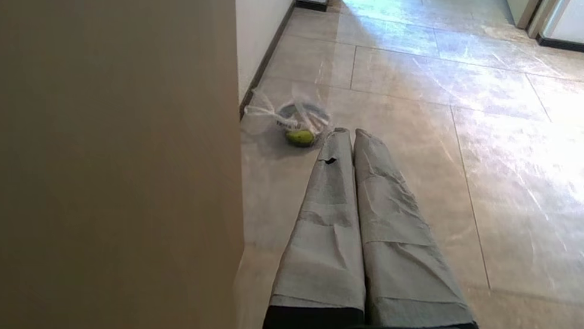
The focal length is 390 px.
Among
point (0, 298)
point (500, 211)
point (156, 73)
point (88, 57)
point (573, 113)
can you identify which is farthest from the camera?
point (573, 113)

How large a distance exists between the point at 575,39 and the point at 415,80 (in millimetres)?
1078

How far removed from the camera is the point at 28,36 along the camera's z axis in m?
0.151

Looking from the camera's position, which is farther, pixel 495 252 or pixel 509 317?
pixel 495 252

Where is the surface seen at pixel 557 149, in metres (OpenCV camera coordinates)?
(0.945, -0.052, 1.325)

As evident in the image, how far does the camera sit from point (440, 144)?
1305 mm

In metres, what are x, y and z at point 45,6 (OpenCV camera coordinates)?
(-0.096, -0.062, 0.157)

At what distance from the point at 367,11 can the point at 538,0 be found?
925 mm

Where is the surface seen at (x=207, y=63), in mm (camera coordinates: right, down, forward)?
(-79, -94, 369)

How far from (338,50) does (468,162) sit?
0.816 metres

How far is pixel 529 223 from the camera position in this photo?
1.068 metres

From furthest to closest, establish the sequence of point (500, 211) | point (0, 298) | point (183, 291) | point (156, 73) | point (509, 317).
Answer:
point (500, 211) → point (509, 317) → point (183, 291) → point (156, 73) → point (0, 298)

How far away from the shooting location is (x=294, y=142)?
48.73 inches

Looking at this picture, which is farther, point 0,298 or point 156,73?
point 156,73

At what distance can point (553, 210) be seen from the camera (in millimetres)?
1108

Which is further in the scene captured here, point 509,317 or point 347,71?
point 347,71

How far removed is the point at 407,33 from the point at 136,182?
1.966 metres

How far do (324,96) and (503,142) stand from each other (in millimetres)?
666

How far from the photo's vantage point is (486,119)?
1.434 meters

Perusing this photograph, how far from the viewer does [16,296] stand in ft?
0.548

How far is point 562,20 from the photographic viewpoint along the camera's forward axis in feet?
6.247

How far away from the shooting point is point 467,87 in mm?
1597

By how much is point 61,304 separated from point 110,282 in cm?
4.6
